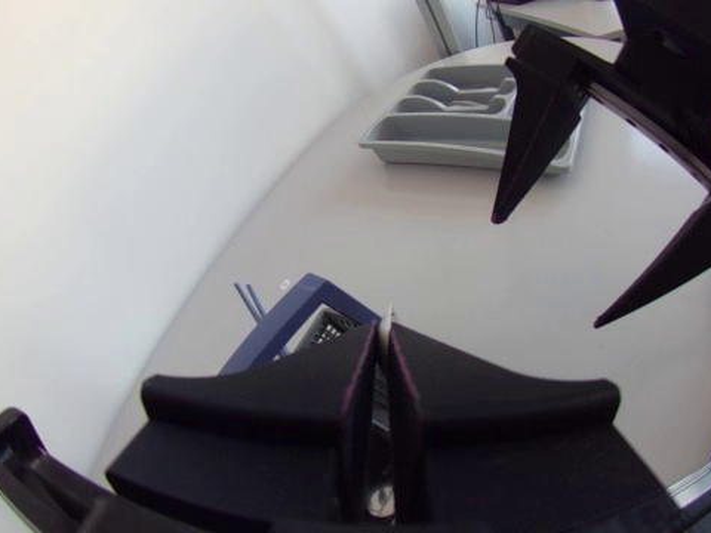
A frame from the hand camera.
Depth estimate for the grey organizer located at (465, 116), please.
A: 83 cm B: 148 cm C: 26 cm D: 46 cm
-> D
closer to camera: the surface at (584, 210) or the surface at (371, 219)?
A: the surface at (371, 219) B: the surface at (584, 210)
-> B
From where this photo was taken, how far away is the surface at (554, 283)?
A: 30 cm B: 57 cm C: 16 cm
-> A
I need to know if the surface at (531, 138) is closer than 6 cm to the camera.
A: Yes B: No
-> B
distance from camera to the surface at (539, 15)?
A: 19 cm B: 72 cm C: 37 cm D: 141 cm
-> B
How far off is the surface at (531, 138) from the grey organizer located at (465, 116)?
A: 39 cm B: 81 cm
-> A
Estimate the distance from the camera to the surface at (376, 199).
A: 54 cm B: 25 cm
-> A
